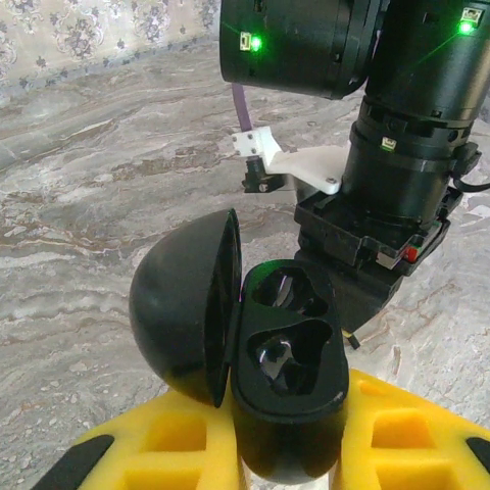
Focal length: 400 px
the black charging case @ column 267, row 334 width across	4.5 cm
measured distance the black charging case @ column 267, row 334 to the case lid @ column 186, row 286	2.0 cm
